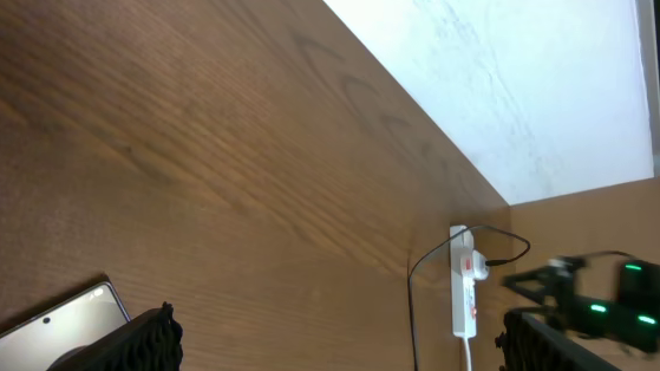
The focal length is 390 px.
Say how far the tool tip is from the phone at <45, 339>. Report lengths in millimetres.
232
